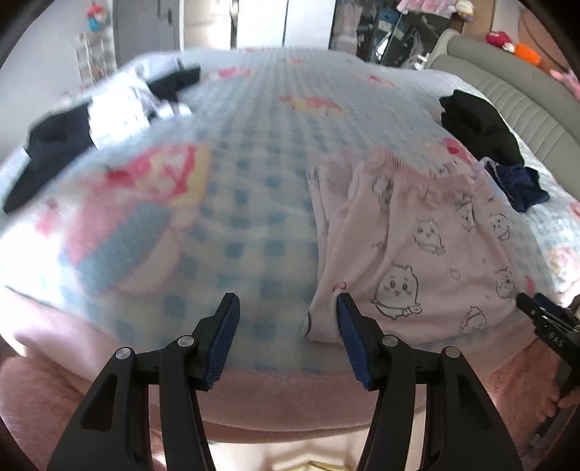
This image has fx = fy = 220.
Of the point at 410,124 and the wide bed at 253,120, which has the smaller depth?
the wide bed at 253,120

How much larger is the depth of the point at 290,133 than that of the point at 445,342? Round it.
14 cm

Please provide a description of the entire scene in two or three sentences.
A bed with a pale checked cover decorated with pink cartoon figures fills most of the view, and a crumpled pink fabric item lies on it near the black gripper fingers. Black and white garments rest on the far left part of the bed, while dark fabric items lie on the right near a padded, light grey headboard. Parts of a second black gripper are visible at the right edge, and assorted objects can be seen in the background.

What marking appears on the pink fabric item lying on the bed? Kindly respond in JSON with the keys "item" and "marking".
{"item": "pink fabric item", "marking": "dark outline drawings of cartoon animals"}

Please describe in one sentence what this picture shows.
The picture shows a bed with a blue-and-white checked cover and pink edging, on which a pink printed garment and several dark and white garments are lying, with black gripper fingers in the foreground.

